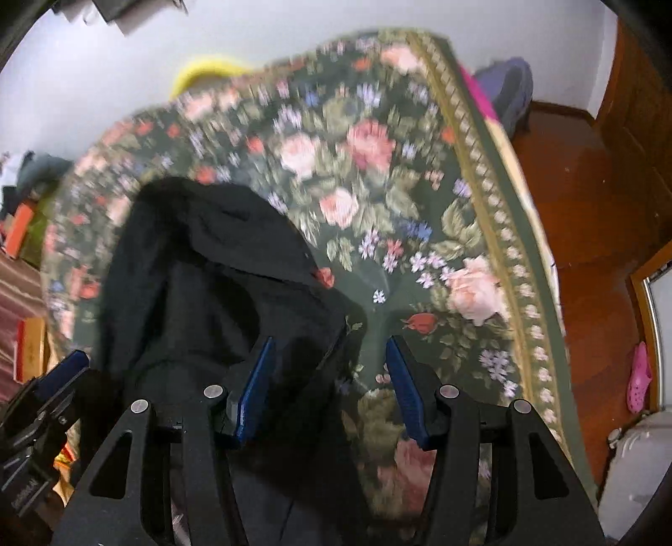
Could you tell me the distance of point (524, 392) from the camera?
14.1 cm

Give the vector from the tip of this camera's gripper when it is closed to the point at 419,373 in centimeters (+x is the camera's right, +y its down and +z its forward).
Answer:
(3.2, -0.2, -4.5)

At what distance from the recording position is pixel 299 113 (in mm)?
235

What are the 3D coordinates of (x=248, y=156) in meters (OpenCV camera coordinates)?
(-0.084, -0.130, 0.246)

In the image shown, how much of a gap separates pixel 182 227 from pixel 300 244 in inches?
4.05

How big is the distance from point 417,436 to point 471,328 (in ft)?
0.451

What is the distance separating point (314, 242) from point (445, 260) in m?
0.112

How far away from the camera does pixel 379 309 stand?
0.190 metres

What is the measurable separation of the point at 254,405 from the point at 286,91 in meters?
0.298

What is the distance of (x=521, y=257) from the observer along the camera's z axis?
0.624 feet

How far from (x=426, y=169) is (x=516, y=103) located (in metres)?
0.899

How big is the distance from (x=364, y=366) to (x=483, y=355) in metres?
0.092

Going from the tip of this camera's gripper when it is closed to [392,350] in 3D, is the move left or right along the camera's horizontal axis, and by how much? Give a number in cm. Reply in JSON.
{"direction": "right", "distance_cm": 2.7}

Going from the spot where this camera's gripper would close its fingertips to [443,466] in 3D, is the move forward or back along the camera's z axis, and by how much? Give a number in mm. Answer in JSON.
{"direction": "back", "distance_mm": 83}

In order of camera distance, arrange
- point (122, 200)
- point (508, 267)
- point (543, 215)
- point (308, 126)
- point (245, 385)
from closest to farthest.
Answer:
point (245, 385)
point (508, 267)
point (308, 126)
point (122, 200)
point (543, 215)

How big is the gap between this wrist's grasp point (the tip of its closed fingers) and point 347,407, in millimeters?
66

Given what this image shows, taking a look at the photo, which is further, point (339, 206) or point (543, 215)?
point (543, 215)

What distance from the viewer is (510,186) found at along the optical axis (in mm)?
217

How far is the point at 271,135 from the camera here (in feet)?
0.795

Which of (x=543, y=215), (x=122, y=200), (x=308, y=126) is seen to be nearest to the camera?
(x=308, y=126)

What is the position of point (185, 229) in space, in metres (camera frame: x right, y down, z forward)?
(-0.120, -0.041, 0.191)

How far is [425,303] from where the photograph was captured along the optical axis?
7.35 inches

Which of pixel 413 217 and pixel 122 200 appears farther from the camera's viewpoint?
pixel 122 200

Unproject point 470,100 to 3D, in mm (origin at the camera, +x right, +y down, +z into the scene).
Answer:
(182, -226, 233)

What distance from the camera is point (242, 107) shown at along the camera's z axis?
0.238m

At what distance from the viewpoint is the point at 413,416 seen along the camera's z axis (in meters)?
0.071

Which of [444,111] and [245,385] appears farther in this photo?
[444,111]
